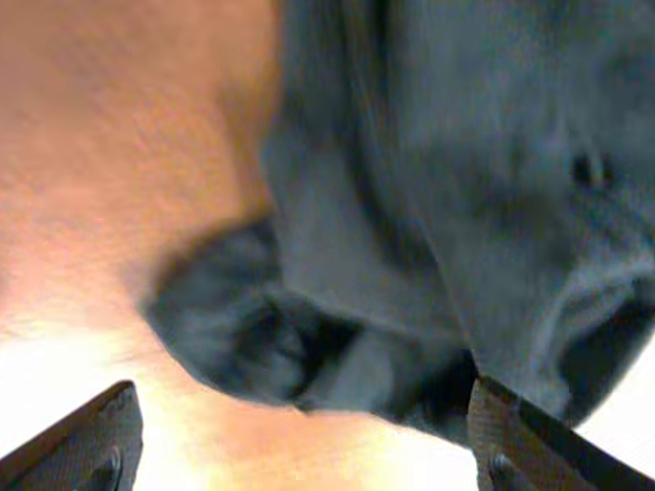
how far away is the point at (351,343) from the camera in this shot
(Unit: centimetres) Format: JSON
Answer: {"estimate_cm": 20.0}
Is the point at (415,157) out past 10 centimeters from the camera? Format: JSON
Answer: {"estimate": true}
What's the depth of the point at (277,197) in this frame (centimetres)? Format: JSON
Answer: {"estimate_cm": 17.7}
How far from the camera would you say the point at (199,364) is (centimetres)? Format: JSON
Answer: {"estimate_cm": 19.7}
